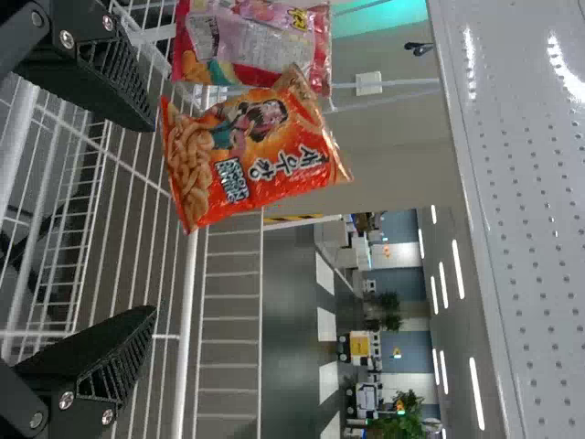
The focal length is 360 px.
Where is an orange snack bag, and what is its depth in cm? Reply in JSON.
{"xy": [262, 146], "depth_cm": 43.5}
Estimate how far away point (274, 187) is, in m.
0.441
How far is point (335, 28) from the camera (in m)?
1.813
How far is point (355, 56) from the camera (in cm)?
174.4
